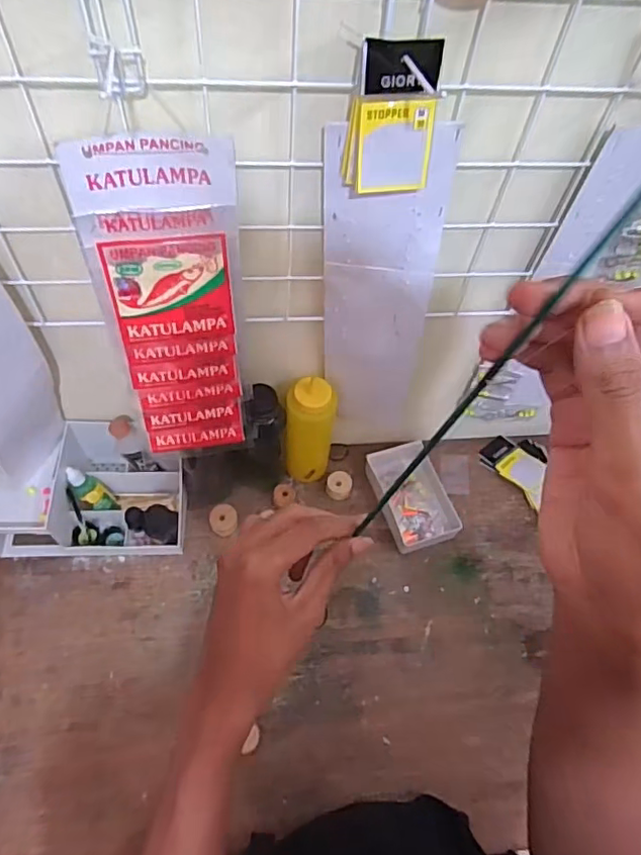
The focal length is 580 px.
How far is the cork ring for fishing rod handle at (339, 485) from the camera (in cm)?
80.1
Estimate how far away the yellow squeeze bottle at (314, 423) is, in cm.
74.4
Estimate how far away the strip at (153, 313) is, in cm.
52.6
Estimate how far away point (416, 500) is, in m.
0.78
